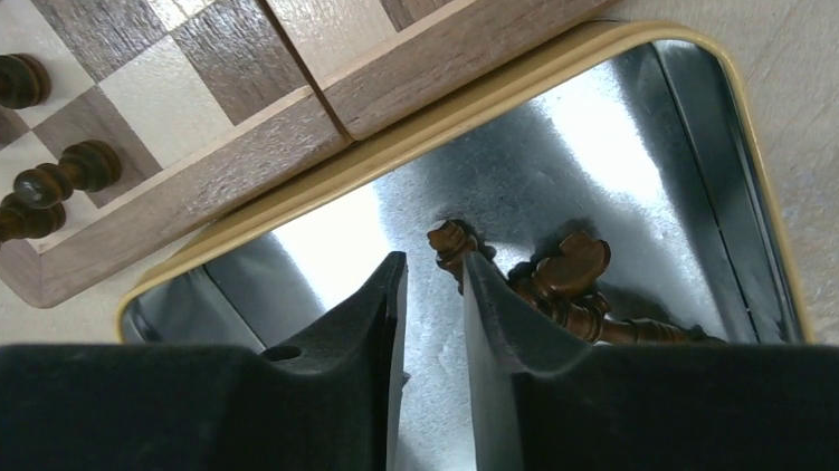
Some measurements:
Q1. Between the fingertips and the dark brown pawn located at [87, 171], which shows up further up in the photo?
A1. the dark brown pawn located at [87, 171]

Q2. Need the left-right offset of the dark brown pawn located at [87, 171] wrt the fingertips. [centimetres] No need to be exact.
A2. left: 10 centimetres

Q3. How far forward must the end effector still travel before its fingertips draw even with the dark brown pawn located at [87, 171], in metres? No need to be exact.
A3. 0.02 metres

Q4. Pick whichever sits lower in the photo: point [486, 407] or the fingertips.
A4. point [486, 407]

